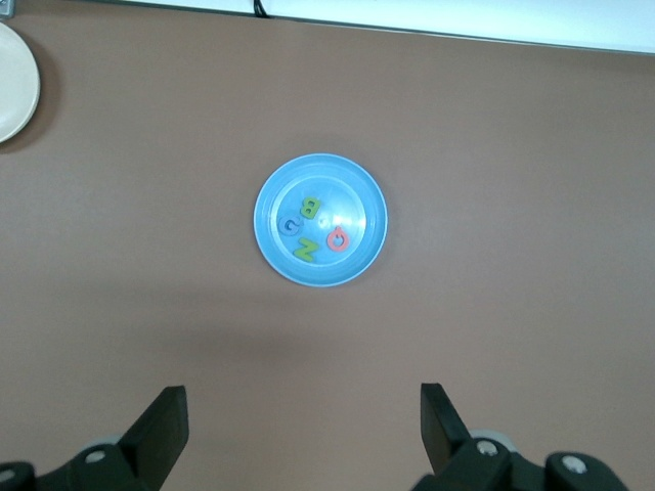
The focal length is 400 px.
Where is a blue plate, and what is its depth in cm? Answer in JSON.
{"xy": [319, 207], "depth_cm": 60.5}
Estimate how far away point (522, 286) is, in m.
0.609
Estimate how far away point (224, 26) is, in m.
0.614
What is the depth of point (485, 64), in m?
0.612
